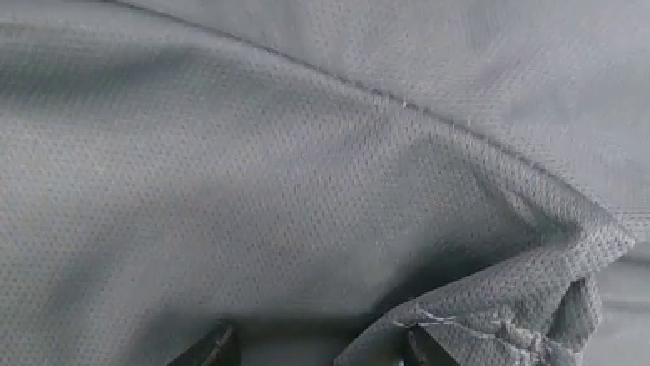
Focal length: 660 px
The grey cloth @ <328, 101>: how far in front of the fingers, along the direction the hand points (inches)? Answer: 1.3 inches
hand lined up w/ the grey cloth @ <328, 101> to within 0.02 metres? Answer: no
